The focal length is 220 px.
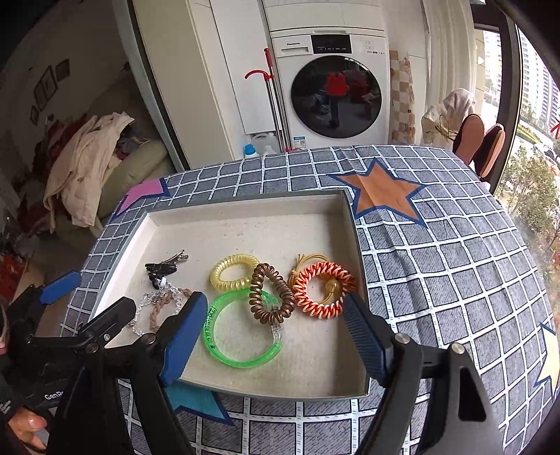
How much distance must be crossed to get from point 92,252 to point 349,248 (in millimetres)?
457

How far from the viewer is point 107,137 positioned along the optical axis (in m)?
0.750

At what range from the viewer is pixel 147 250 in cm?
28.3

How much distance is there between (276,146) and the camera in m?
1.213

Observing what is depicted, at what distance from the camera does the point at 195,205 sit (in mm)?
279

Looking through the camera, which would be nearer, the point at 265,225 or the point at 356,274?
the point at 356,274

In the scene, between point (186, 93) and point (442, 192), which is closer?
point (442, 192)

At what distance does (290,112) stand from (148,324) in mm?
1170

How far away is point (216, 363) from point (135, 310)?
85 millimetres

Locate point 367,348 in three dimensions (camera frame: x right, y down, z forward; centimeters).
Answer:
(3.9, 4.5, 7.6)

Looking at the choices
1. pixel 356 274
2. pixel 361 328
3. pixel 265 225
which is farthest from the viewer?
pixel 265 225

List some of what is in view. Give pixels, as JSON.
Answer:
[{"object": "green bangle", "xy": [223, 354]}]

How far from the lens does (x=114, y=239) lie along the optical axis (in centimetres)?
33.1

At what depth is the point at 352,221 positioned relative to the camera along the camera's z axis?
205mm

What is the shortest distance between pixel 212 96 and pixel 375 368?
3.322 feet

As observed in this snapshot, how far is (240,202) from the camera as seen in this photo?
26.7cm

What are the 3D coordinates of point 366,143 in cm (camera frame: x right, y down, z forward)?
(54.9, -56.9, 111.2)

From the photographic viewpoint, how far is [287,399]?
115 millimetres
